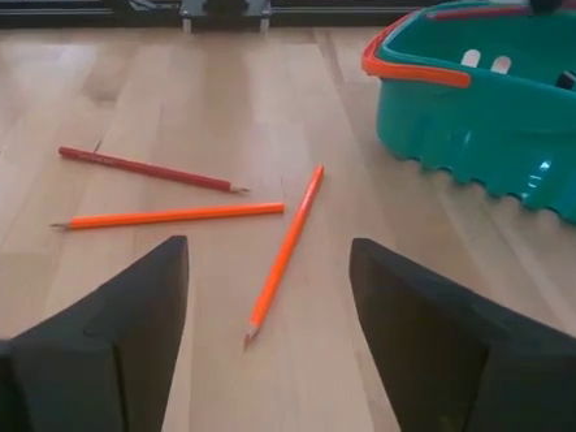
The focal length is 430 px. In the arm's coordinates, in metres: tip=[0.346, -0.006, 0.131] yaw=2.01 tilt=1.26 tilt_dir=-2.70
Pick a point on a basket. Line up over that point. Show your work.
Basket: pixel (512, 95)
Spot straight below the gripper: below the picture
Gap right in the picture ≈ 0.170 m
Gap up in the picture ≈ 0.178 m
Picture right, in the arm's axes = (cos(yaw), sin(yaw)) = (cos(2.01), sin(2.01)) = (-0.425, 0.905)
Picture up, in the arm's axes = (-sin(yaw), cos(yaw)) = (-0.905, -0.425)
Move = gap right × picture right + gap up × picture up = 0.170 × (-0.425, 0.905) + 0.178 × (-0.905, -0.425) = (-0.233, 0.078) m
Target = tip + move = (0.346, -0.006) + (-0.233, 0.078) = (0.113, 0.072) m
Distance to move = √((-0.233)² + 0.078²) = 0.246 m
Lined up already (within 0.02 m)? 0.246 ≥ 0.02, so no
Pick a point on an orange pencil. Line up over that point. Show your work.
Orange pencil: pixel (282, 260)
Spot straight below the gripper: below the picture
Gap right in the picture ≈ 0.025 m
Gap up in the picture ≈ 0.123 m
Picture right, in the arm's axes = (cos(yaw), sin(yaw)) = (cos(2.01), sin(2.01)) = (-0.425, 0.905)
Picture up, in the arm's axes = (-sin(yaw), cos(yaw)) = (-0.905, -0.425)
Move = gap right × picture right + gap up × picture up = 0.025 × (-0.425, 0.905) + 0.123 × (-0.905, -0.425) = (-0.122, -0.030) m
Target = tip + move = (0.346, -0.006) + (-0.122, -0.030) = (0.224, -0.036) m
Distance to move = √((-0.122)² + (-0.030)²) = 0.126 m
Lined up already (within 0.02 m)? 0.126 ≥ 0.02, so no
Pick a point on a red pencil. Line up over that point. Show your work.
Red pencil: pixel (146, 169)
Spot straight below the gripper: below the picture
Gap right in the picture ≈ -0.081 m
Gap up in the picture ≈ 0.219 m
Picture right, in the arm's axes = (cos(yaw), sin(yaw)) = (cos(2.01), sin(2.01)) = (-0.425, 0.905)
Picture up, in the arm's axes = (-sin(yaw), cos(yaw)) = (-0.905, -0.425)
Move = gap right × picture right + gap up × picture up = -0.081 × (-0.425, 0.905) + 0.219 × (-0.905, -0.425) = (-0.164, -0.166) m
Target = tip + move = (0.346, -0.006) + (-0.164, -0.166) = (0.182, -0.172) m
Distance to move = √((-0.164)² + (-0.166)²) = 0.233 m
Lined up already (within 0.02 m)? 0.233 ≥ 0.02, so no
